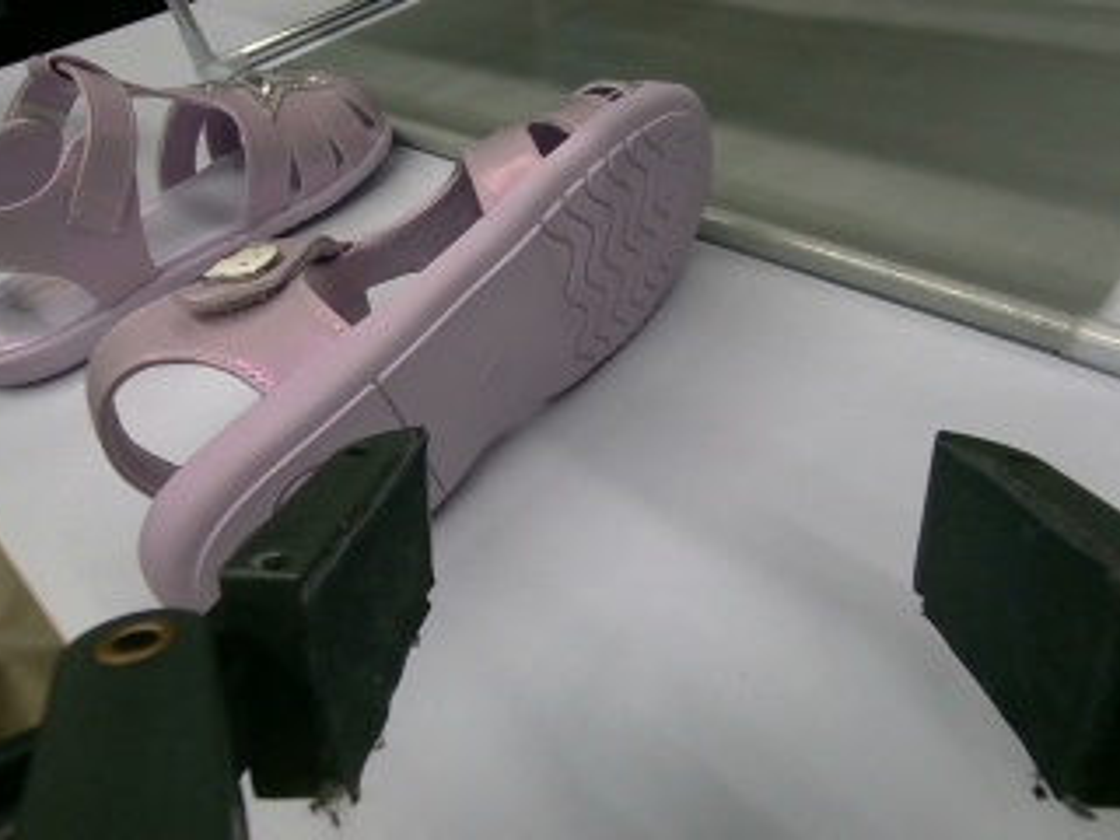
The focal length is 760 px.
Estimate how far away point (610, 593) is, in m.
0.167
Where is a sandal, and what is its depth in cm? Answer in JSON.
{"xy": [544, 253], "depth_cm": 16.5}
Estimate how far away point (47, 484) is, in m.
0.216
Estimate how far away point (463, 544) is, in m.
0.181
